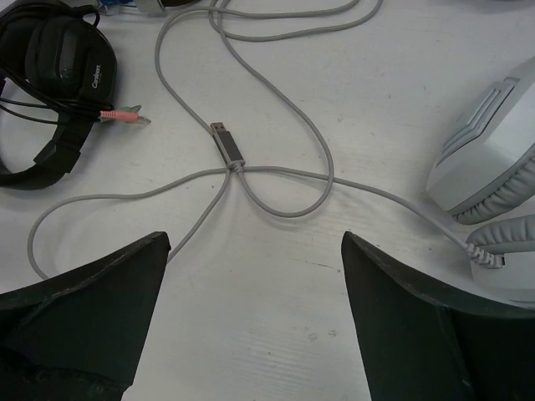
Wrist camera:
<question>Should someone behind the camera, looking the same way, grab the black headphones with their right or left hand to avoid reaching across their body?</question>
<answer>left</answer>
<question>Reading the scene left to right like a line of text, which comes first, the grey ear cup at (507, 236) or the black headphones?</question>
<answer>the black headphones</answer>
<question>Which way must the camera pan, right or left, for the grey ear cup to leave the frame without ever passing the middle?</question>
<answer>left</answer>
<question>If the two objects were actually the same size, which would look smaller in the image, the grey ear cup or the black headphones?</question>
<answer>the black headphones</answer>
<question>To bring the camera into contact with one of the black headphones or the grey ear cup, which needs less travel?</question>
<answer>the grey ear cup</answer>
